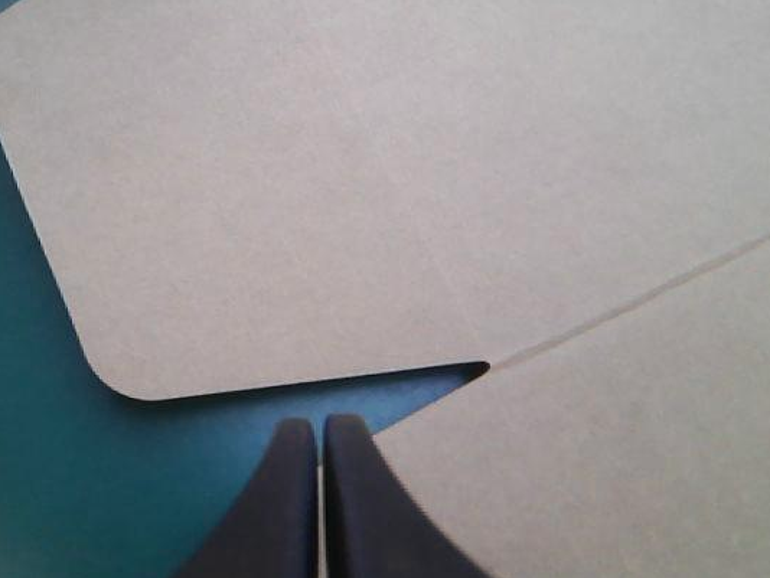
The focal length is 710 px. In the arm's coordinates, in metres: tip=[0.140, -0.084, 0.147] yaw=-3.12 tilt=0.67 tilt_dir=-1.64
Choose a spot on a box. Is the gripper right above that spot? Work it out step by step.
Box: at (407, 190)
Where the gripper would land: (302, 484)
Error right in the picture ≈ 0.036 m
Error up in the picture ≈ 0.087 m
Picture right, in the arm's axes = (cos(yaw), sin(yaw)) = (cos(-3.12), sin(-3.12)) = (-1.000, -0.022)
Picture up, in the arm's axes = (-sin(yaw), cos(yaw)) = (0.022, -1.000)
Move = error right * picture right + error up * picture up = 0.036 * (-1.000, -0.022) + 0.087 * (0.022, -1.000) = (-0.034, -0.088) m
New position = tip + move = (0.140, -0.084) + (-0.034, -0.088) = (0.106, -0.172) m
Length of the move = sqrt((-0.034)^2 + (-0.088)^2) = 0.094 m
Lined up (within 0.02 m)? 0.094 >= 0.02, so no
